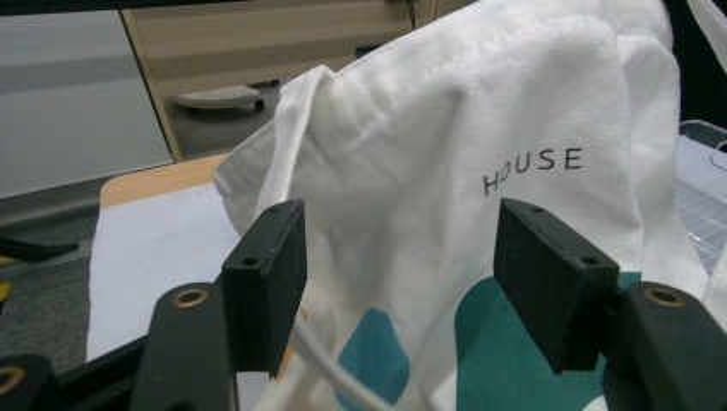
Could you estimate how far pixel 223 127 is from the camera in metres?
1.807

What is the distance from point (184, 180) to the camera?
0.470 meters

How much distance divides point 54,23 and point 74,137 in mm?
357

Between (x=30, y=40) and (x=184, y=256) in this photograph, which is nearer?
(x=184, y=256)

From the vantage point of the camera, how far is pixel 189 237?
0.378 meters

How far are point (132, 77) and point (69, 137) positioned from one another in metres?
0.294

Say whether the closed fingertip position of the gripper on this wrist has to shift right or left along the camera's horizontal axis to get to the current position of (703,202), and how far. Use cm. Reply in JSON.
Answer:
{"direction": "right", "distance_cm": 39.9}

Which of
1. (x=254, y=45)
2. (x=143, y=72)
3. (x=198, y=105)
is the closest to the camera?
(x=143, y=72)

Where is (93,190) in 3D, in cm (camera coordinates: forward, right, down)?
(135.8, -99.5, -5.5)

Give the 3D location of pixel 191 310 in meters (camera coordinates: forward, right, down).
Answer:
(0.064, -0.030, 0.018)

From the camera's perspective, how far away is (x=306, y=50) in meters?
1.473

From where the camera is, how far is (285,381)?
22.3cm

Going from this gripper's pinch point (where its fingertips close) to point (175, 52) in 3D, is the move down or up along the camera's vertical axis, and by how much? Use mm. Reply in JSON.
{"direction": "up", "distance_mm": 534}

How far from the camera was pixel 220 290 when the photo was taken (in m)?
0.070

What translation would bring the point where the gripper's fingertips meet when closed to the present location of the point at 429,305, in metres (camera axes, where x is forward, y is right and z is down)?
(0.070, 0.023, 0.042)

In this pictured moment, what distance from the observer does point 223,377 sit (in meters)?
0.051

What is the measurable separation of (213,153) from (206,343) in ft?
5.633

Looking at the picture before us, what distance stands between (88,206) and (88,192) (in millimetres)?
54

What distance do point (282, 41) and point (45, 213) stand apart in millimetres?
1041

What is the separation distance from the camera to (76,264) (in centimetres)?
111.5

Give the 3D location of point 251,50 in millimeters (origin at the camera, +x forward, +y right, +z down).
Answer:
(1380, -420, -579)

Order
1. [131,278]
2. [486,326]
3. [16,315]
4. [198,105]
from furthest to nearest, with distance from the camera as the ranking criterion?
1. [198,105]
2. [16,315]
3. [131,278]
4. [486,326]

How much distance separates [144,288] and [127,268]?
0.112 feet

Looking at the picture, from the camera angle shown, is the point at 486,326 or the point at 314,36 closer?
the point at 486,326

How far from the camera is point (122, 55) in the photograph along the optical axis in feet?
3.866

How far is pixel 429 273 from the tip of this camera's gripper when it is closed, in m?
0.077
